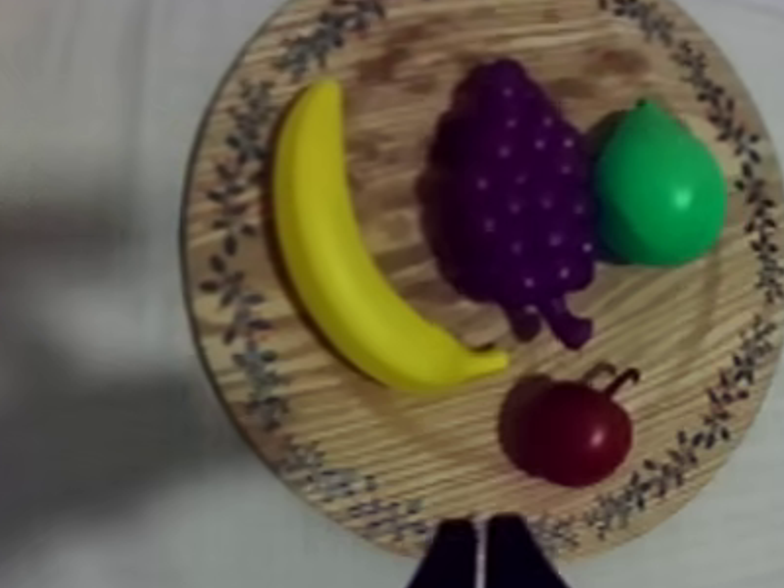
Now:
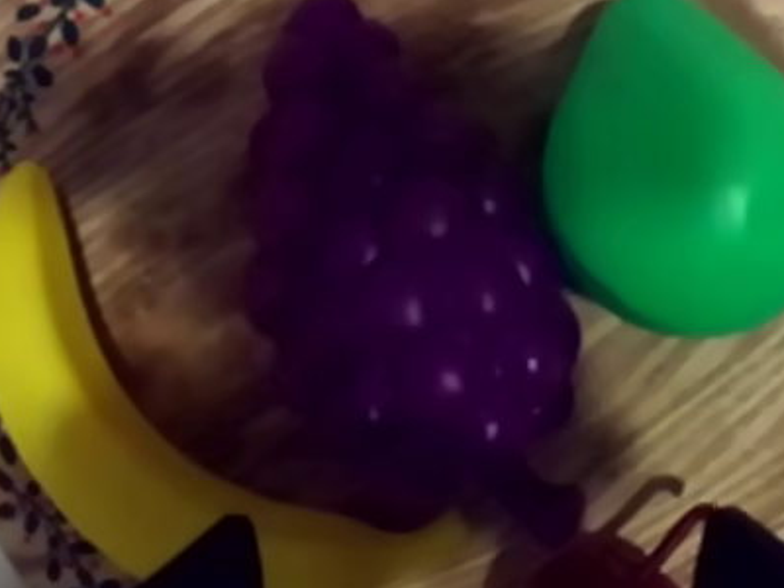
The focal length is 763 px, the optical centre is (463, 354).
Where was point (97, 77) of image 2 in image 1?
[368, 54]
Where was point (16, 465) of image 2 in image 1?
[235, 256]
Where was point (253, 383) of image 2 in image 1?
[405, 248]
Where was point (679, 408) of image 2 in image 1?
[621, 324]
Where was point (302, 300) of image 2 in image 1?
[492, 186]
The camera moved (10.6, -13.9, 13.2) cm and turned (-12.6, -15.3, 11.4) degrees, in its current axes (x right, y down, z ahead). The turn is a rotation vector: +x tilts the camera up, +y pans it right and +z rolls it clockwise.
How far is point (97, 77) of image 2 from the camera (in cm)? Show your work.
Same point in image 1: (368, 54)
Lens distortion: too large to triangulate
Depth by eye ≈ 18.1 cm
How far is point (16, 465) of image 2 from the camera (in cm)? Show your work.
Same point in image 1: (235, 256)
Lens distortion: too large to triangulate
Depth by eye ≈ 20.1 cm
